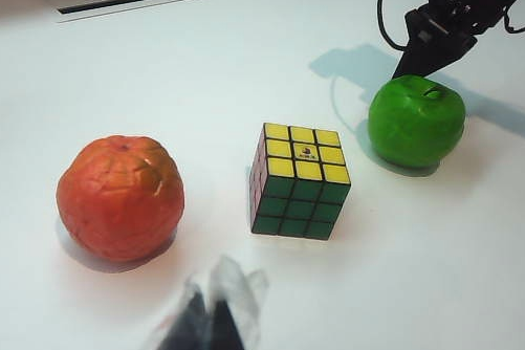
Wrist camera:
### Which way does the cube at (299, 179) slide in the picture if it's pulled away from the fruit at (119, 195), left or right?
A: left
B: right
B

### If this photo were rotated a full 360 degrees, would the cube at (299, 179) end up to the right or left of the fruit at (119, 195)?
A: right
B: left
A

